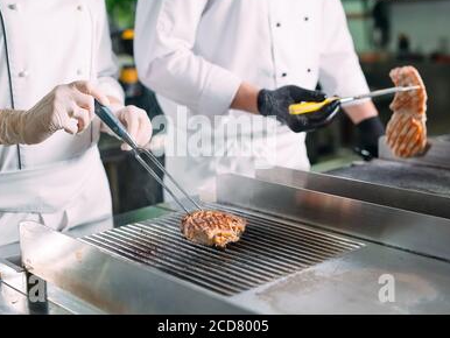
Between the clear latex glove at pixel (50, 114) and the yellow spatula at pixel (344, 100), what's the distance?
(a) 2.3 feet
(b) 4.8 feet
(a)
How wide does the hand have to open to take the black rubber glove at pixel (296, 97)?
(a) 0.5 feet
(b) 0.1 feet
(c) 0.3 feet
(d) 0.2 feet
(c)
Planning a pinch grasp: is the seared steak with grill marks at pixel (408, 115) narrower than the 0.1 feet finger gap?
(a) No
(b) Yes
(a)
Longest visible extent of the seared steak with grill marks at pixel (408, 115)?
(a) 0.6 feet
(b) 1.0 feet
(a)
Please identify which of the steak held by tongs at pixel (212, 227) and the seared steak with grill marks at pixel (408, 115) is nearest the camera.
(a) the steak held by tongs
(b) the seared steak with grill marks
(a)
